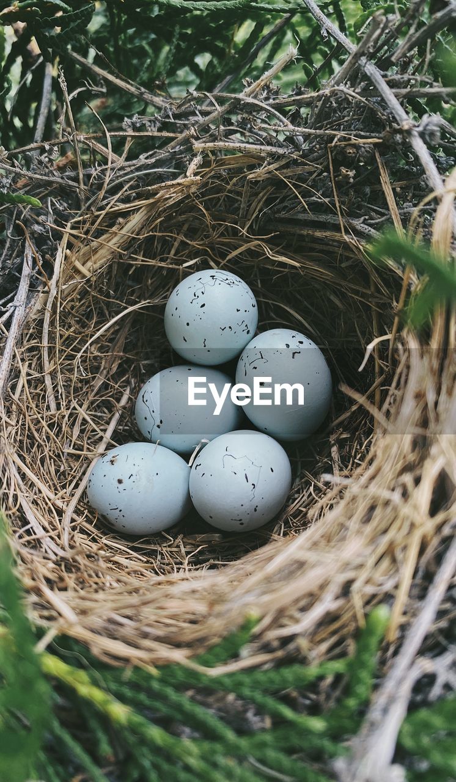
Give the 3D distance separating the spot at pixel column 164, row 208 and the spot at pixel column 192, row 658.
8.2 cm.
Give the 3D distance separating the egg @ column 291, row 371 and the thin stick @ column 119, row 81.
6.5 cm.
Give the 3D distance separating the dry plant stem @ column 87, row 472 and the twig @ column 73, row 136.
6.0 cm.
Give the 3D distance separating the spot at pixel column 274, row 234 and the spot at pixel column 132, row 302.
3.1 cm.
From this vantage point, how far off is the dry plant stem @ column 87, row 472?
15.1 cm.
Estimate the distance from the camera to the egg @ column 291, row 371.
14.6 cm.
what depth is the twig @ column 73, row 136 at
14.8 cm.
